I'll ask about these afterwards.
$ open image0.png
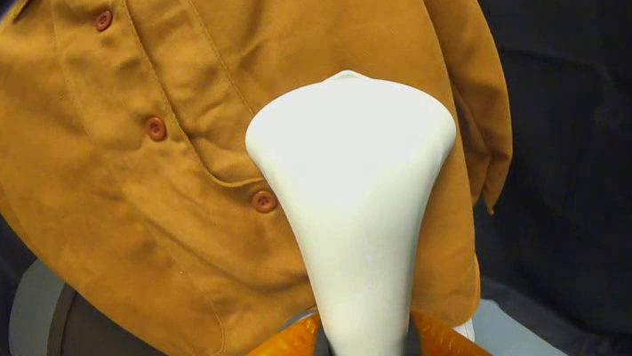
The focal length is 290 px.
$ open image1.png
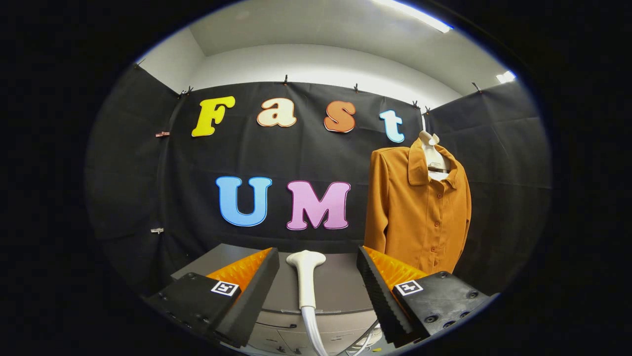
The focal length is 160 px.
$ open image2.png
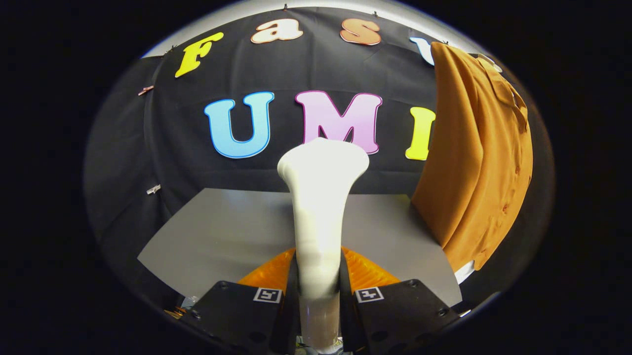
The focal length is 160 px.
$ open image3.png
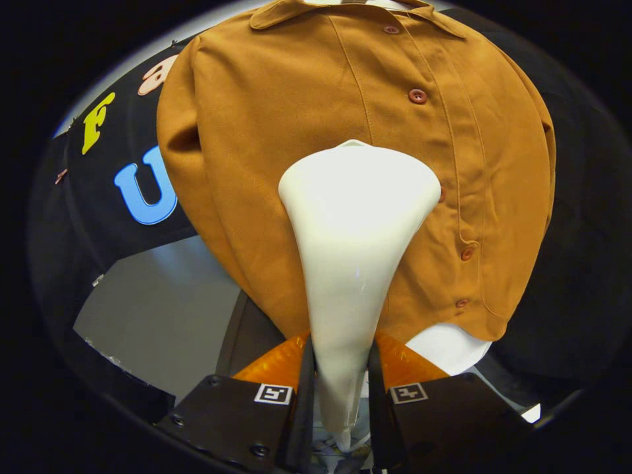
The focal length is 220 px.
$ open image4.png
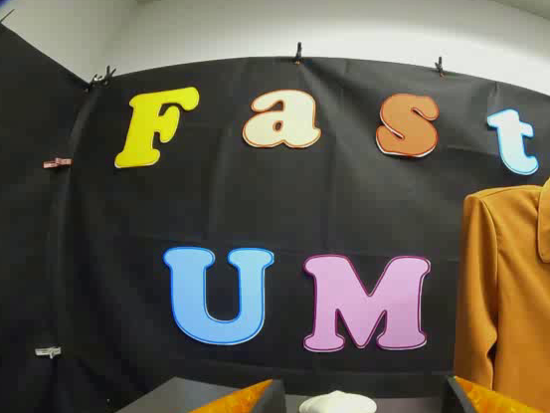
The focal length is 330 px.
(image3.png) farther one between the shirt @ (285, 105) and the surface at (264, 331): the surface at (264, 331)
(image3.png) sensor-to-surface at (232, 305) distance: 17.3 centimetres
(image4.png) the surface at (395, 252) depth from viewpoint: 86.7 centimetres
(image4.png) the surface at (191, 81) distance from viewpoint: 107.4 centimetres
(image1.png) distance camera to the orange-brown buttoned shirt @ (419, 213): 38.5 centimetres
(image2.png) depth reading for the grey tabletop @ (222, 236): 23.6 centimetres
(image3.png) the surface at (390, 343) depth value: 10.9 centimetres
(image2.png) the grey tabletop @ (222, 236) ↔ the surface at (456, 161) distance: 39.0 centimetres
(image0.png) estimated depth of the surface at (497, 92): 19.4 centimetres
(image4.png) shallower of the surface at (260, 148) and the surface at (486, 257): the surface at (486, 257)
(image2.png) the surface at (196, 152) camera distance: 60.3 centimetres
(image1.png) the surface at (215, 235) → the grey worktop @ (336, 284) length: 79.4 centimetres
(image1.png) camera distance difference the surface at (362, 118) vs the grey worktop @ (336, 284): 66.4 centimetres
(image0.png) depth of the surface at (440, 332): 10.1 centimetres
